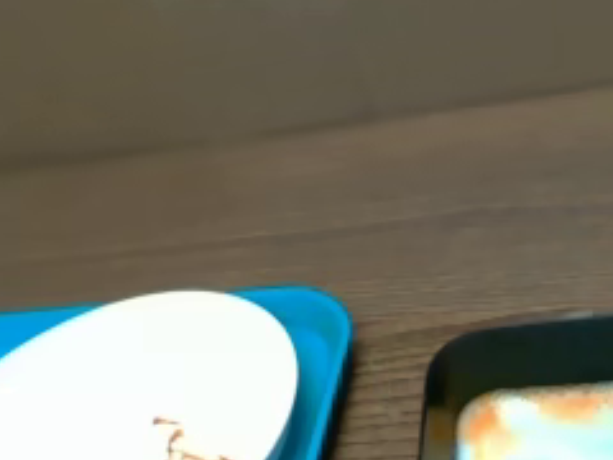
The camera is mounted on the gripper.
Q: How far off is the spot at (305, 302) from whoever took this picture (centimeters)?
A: 44.3 centimeters
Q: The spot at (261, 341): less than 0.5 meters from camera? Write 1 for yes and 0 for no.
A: 1
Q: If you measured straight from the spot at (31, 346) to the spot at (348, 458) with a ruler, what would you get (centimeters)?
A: 19.3 centimeters
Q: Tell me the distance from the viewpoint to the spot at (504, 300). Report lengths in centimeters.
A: 42.1 centimeters
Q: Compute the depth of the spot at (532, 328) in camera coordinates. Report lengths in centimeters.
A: 33.3 centimeters
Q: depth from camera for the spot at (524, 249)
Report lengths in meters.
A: 0.453 meters
